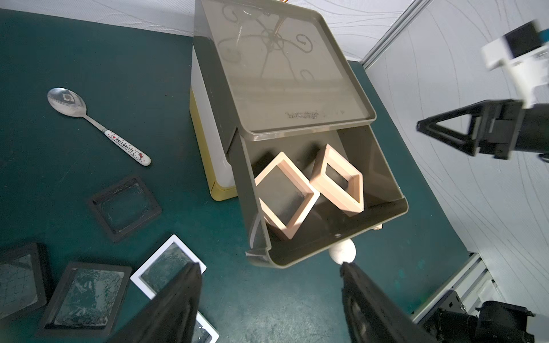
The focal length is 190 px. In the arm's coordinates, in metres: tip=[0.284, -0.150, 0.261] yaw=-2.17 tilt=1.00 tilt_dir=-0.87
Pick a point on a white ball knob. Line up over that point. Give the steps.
White ball knob: at (342, 251)
Where the gripper would land: (210, 273)
Offset right in the picture ≈ 0.109 m
Offset up in the picture ≈ 0.018 m
Picture right, in the arm's axes = (cos(yaw), sin(yaw)) = (cos(-2.17), sin(-2.17)) = (-0.564, -0.826)
Picture up, in the arm's axes = (-sin(yaw), cos(yaw)) = (0.826, -0.564)
Move = offset right × picture right + offset up × picture up = 0.109 × (-0.564, -0.826) + 0.018 × (0.826, -0.564) = (-0.047, -0.100) m
Target = tip + move = (0.284, -0.150) + (-0.047, -0.100) = (0.237, -0.250) m
Length of the move = √((-0.047)² + (-0.100)²) = 0.110 m
Lined up before the move (within 0.02 m)? 0.110 ≥ 0.02, so no
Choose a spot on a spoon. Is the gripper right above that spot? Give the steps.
Spoon: at (63, 99)
Where the gripper would land: (210, 273)
Offset right in the picture ≈ -0.254 m
Offset up in the picture ≈ 0.223 m
Picture right, in the arm's axes = (cos(yaw), sin(yaw)) = (cos(-2.17), sin(-2.17)) = (-0.564, -0.826)
Picture up, in the arm's axes = (-sin(yaw), cos(yaw)) = (0.826, -0.564)
Move = offset right × picture right + offset up × picture up = -0.254 × (-0.564, -0.826) + 0.223 × (0.826, -0.564) = (0.327, 0.084) m
Target = tip + move = (0.284, -0.150) + (0.327, 0.084) = (0.611, -0.066) m
Length of the move = √(0.327² + 0.084²) = 0.338 m
Lined up (within 0.02 m)? 0.338 ≥ 0.02, so no
